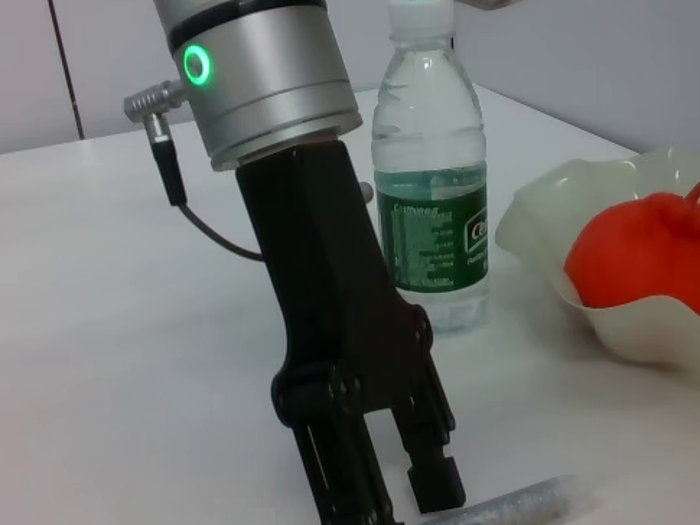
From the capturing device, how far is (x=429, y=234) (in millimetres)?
446

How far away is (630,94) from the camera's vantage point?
0.711 m

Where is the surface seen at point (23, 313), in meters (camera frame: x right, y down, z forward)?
(-0.196, 0.031, 0.545)

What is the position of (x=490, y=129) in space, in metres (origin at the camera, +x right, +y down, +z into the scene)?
(0.129, -0.123, 0.797)

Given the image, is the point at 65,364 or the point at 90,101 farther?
the point at 90,101

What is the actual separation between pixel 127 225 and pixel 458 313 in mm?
298

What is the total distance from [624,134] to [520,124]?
0.104 metres

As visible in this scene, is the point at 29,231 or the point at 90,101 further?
the point at 90,101

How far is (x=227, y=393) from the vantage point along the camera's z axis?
44.8 centimetres

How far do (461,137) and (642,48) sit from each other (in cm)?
32.6

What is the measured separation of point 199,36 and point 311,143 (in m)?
0.050

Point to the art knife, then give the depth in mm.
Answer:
(510, 514), 339 mm

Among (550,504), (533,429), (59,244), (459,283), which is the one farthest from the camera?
(59,244)

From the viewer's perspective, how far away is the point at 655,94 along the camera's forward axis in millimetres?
683

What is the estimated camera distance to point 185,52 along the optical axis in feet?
0.967

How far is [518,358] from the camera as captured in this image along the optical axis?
0.452 metres

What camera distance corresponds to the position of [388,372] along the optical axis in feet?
1.012

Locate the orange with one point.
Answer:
[650,258]

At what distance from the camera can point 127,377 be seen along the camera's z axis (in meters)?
0.470

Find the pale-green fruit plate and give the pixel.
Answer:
(575,225)
